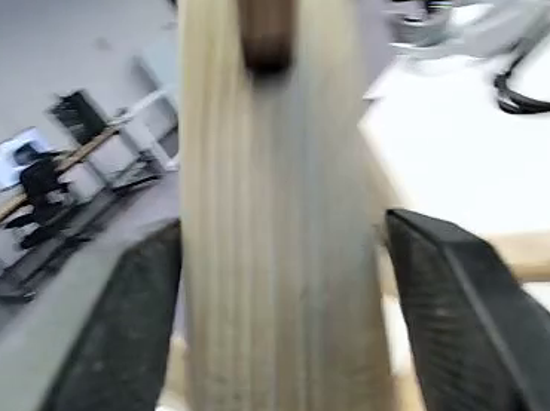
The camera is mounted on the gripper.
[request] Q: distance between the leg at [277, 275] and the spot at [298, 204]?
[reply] 1.5 cm
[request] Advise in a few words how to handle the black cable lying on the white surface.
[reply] Lift it gently and avoid snagging it.
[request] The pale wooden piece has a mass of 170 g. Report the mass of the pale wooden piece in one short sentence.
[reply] The pale wooden piece has a mass of 170 g.
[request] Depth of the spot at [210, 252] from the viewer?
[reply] 8.9 cm
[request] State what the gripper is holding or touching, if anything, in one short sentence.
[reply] The gripper seems to be holding a pale piece of wood between its dark fingers.
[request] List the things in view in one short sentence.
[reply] In view are a pale wooden piece, two dark gripper fingers, a white tabletop with a black cable, and a desk with a black chair and a screen in the background.
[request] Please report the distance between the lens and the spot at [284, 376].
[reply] 8.2 cm
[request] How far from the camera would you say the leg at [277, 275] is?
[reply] 8.7 cm
